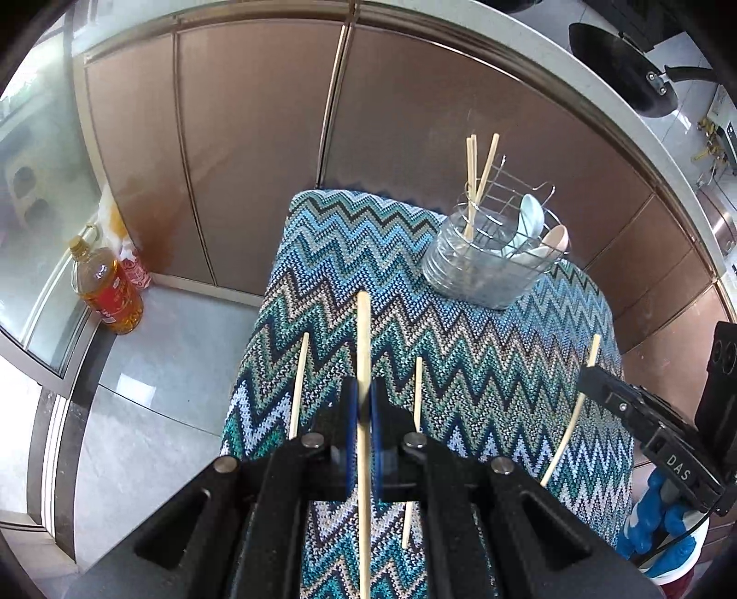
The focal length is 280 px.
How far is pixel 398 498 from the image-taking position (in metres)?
0.07

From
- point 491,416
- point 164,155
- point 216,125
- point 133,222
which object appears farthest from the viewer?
point 133,222

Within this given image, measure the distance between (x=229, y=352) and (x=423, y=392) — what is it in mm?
614

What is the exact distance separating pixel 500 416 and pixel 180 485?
72.4 cm

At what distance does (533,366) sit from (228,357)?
0.71 meters

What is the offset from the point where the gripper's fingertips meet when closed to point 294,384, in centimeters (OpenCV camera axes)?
(-6.5, 3.4, 12.0)

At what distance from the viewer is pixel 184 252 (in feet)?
1.97

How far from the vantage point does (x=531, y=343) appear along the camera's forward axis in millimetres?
336

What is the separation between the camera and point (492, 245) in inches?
10.35

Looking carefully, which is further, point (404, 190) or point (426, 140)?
point (404, 190)

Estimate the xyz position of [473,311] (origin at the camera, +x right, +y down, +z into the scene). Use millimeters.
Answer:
(138, 1, 342)

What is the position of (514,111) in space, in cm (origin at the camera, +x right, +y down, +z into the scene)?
(20.0, -26.6, 26.8)

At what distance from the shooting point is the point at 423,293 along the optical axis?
339 millimetres

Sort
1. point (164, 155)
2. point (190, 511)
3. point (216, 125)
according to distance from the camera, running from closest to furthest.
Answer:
point (190, 511)
point (216, 125)
point (164, 155)

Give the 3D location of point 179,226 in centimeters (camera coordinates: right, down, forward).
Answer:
(-41.8, -18.9, 52.0)

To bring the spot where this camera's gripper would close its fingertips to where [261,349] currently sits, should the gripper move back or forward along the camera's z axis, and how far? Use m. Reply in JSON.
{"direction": "forward", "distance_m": 0.122}

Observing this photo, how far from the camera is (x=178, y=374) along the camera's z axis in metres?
0.64

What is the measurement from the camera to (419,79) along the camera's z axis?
26.2cm

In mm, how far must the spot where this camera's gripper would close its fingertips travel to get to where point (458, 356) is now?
203

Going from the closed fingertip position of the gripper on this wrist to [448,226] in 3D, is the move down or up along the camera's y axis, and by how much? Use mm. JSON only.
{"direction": "up", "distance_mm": 124}

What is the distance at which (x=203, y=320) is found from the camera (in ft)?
2.41

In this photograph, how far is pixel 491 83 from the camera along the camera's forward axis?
0.24 metres

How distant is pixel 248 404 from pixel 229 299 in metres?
0.62

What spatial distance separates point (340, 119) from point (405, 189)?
15.1 cm

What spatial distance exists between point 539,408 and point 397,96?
0.43 metres

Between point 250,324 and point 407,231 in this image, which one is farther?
point 250,324
